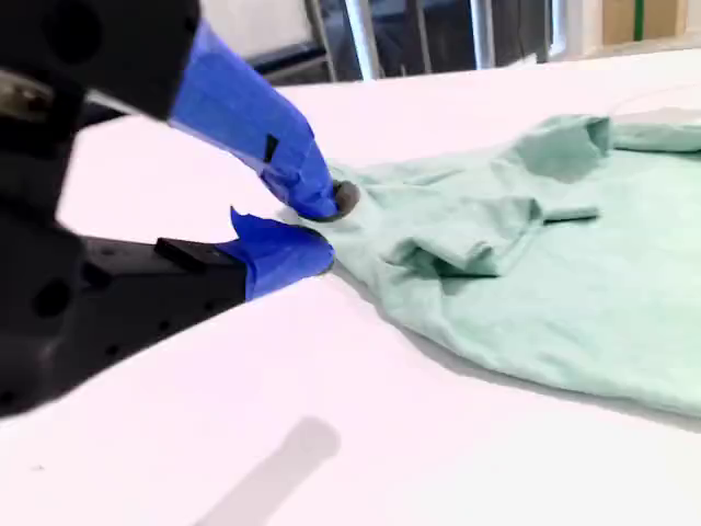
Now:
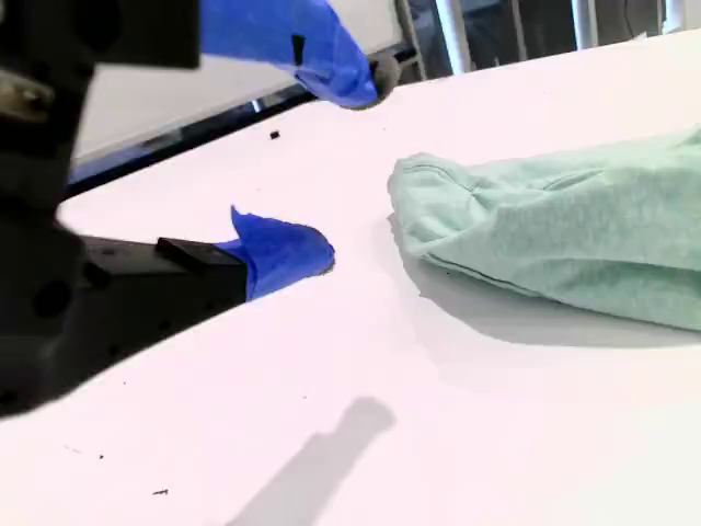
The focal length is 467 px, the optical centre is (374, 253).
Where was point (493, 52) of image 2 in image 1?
[399, 57]
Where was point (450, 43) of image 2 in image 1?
[360, 45]
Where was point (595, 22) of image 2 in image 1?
[491, 39]
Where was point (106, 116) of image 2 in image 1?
out of view
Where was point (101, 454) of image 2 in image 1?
out of view
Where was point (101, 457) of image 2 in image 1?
out of view
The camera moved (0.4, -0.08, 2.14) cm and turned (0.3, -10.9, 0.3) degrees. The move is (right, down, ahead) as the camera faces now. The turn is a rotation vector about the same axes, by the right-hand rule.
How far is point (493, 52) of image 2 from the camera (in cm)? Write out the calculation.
In image 1: (399, 57)
Lens distortion: too large to triangulate
Depth ≈ 215.5 cm
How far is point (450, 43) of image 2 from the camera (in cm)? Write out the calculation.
In image 1: (360, 45)
Lens distortion: too large to triangulate
Depth ≈ 210.6 cm
